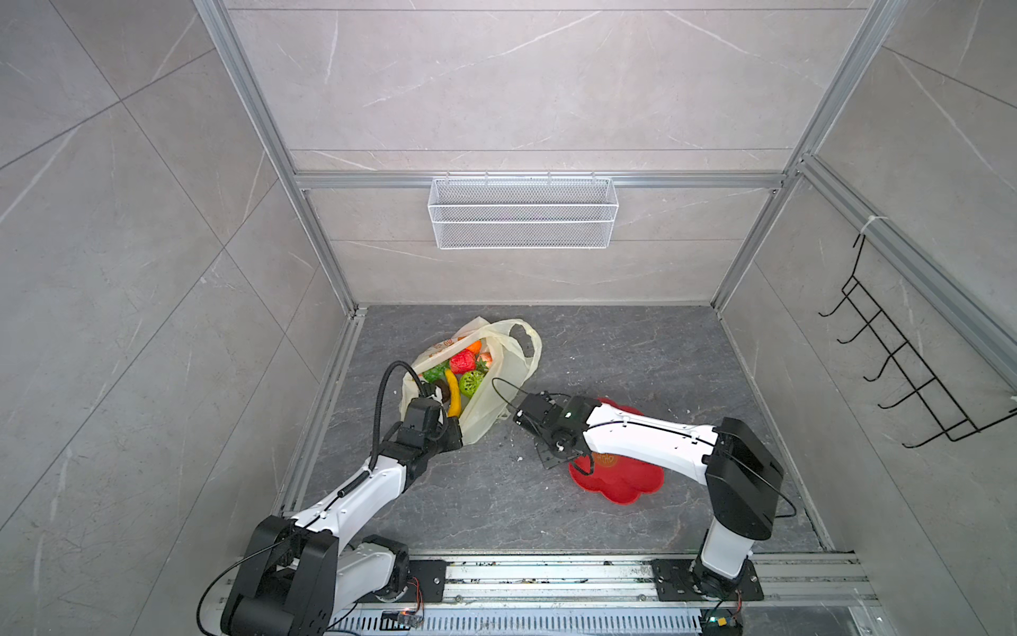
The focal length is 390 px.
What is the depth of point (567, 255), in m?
1.12
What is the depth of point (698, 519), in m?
0.83
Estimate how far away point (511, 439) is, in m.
0.94
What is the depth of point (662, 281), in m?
1.20
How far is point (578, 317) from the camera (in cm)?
120.1
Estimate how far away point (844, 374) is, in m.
0.82
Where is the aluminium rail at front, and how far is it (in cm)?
(538, 583), 76.1 cm
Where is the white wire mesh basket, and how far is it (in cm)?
(490, 222), 94.5 cm
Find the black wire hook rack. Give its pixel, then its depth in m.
(900, 351), 0.686 m
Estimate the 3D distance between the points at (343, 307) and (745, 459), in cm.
115.0
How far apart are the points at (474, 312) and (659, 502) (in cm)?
72.7
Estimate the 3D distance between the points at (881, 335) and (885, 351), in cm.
3.6
